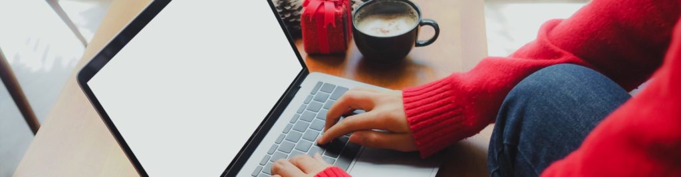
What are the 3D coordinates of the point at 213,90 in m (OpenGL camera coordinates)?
(-0.15, 0.00, -0.63)

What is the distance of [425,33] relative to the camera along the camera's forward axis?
85 cm

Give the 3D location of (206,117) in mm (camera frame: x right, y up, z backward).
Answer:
(-154, -33, -617)

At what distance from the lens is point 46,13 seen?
180 centimetres

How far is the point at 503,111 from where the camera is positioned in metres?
0.56

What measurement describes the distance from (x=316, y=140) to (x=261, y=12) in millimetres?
175

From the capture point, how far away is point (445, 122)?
62 cm

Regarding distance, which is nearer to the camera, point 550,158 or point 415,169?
point 550,158

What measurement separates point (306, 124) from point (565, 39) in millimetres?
330

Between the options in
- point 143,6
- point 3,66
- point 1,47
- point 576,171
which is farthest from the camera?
point 1,47

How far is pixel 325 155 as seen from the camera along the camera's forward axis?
0.66 meters

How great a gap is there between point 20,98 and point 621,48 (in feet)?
4.45

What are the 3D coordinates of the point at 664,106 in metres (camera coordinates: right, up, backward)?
(0.17, -0.01, -0.28)

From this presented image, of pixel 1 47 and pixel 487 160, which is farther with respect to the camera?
pixel 1 47

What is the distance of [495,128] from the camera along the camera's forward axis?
1.87 ft

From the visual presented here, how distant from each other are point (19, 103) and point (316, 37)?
966mm

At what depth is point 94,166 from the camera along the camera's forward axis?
0.70m

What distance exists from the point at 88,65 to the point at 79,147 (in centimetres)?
29

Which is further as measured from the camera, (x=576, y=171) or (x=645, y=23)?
(x=645, y=23)

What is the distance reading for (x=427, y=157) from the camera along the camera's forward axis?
647 mm

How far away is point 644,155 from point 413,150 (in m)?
0.34

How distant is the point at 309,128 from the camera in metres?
0.69

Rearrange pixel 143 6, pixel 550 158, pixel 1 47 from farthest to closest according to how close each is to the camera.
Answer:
pixel 1 47 → pixel 143 6 → pixel 550 158
